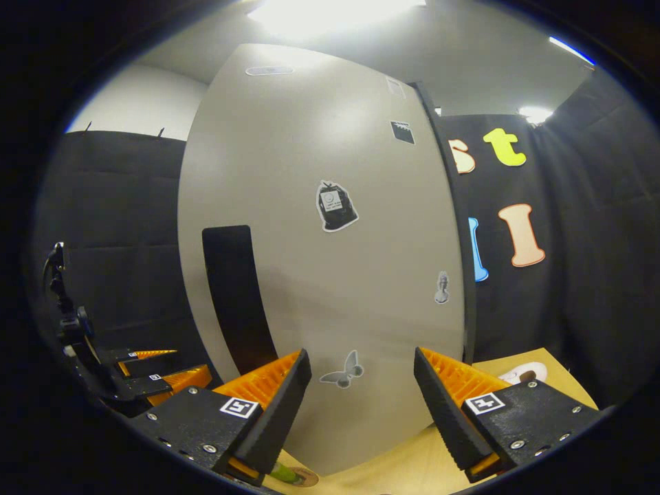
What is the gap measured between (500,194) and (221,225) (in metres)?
0.971

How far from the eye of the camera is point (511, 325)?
56.7 cm

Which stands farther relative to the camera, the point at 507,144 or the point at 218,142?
the point at 507,144

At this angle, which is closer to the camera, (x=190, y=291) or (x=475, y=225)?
(x=190, y=291)

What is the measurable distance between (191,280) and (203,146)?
101 millimetres

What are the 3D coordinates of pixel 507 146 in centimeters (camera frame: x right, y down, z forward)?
(81.4, -56.2, 67.7)

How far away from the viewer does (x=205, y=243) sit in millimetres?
120

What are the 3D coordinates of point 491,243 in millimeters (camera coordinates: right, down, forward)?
(602, -23, 667)

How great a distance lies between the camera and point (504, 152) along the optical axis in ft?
2.245

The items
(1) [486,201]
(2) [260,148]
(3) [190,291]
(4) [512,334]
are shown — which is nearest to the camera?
(3) [190,291]

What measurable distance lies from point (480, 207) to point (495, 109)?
2.467 feet

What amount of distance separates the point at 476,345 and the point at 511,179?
804 mm

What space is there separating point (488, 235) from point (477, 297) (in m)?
0.273

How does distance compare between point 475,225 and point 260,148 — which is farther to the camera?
point 475,225

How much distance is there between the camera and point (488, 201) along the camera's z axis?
2.296 feet

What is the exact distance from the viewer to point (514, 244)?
0.624 m

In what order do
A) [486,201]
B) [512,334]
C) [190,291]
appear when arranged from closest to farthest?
[190,291]
[512,334]
[486,201]

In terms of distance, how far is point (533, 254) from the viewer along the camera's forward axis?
578 millimetres

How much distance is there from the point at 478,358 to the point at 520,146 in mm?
1108

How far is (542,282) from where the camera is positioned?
1.762ft

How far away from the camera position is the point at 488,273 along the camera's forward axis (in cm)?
65.0

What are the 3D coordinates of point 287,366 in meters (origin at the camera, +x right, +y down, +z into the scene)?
(-0.029, 0.082, 0.116)

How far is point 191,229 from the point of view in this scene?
0.385 feet
